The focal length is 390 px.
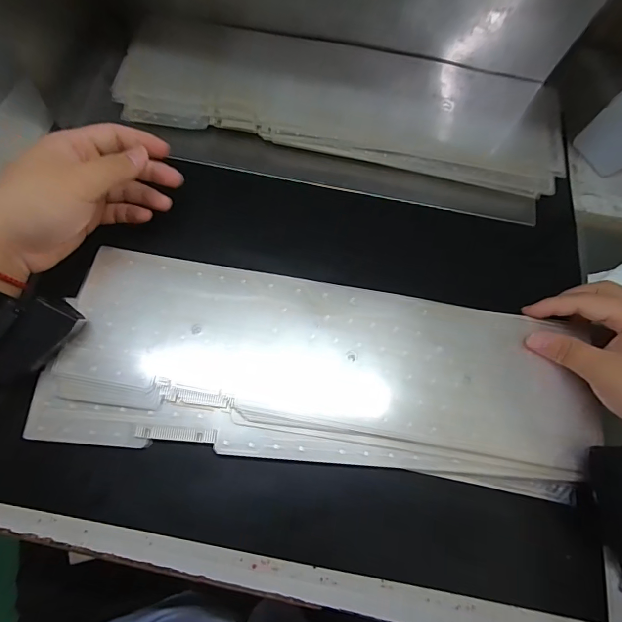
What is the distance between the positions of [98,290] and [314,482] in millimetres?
229

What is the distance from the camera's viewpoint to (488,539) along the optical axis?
0.946ft

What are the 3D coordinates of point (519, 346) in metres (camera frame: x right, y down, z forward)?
(0.170, 0.030, 0.329)

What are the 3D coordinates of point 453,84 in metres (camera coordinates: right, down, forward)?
(0.149, -0.238, 0.431)

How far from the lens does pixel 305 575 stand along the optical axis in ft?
0.868

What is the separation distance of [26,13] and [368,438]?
0.439 meters

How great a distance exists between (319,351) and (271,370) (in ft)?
0.136

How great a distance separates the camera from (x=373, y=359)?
310mm

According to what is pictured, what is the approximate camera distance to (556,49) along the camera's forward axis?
0.403 metres

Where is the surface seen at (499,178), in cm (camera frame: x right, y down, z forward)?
(17.9, -12.5, 39.0)

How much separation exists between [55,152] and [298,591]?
1.110 feet

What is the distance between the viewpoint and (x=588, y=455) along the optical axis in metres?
0.300

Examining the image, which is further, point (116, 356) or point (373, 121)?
point (373, 121)

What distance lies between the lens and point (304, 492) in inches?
10.92

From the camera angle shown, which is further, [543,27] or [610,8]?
[610,8]

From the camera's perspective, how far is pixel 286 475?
279 millimetres

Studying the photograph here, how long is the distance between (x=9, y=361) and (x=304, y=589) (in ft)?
0.867

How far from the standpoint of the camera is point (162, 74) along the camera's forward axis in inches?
15.49

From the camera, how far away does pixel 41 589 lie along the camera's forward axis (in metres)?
0.410

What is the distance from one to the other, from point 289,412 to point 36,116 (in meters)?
0.406

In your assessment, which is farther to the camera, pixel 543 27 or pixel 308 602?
pixel 543 27

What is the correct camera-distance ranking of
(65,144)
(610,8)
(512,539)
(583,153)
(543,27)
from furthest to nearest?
(610,8), (583,153), (543,27), (512,539), (65,144)

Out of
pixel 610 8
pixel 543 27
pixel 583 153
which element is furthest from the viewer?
pixel 610 8
